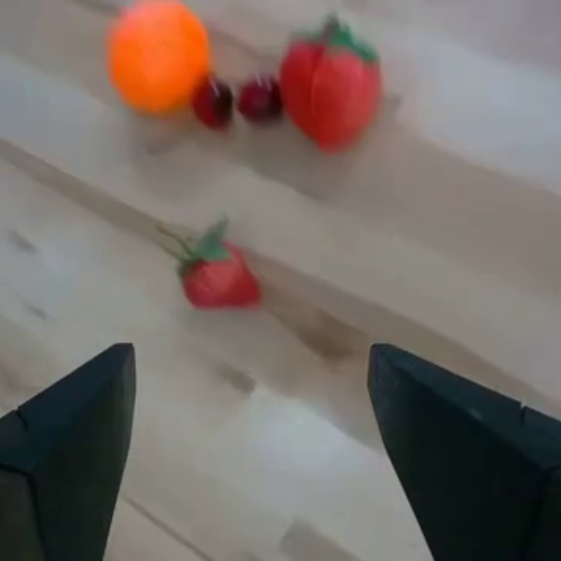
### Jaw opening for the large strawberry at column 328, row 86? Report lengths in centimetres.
4.7 centimetres

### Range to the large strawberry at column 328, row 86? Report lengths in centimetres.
20.6 centimetres

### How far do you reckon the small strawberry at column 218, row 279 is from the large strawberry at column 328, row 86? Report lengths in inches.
3.6 inches

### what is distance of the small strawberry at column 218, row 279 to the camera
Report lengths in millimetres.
223 millimetres

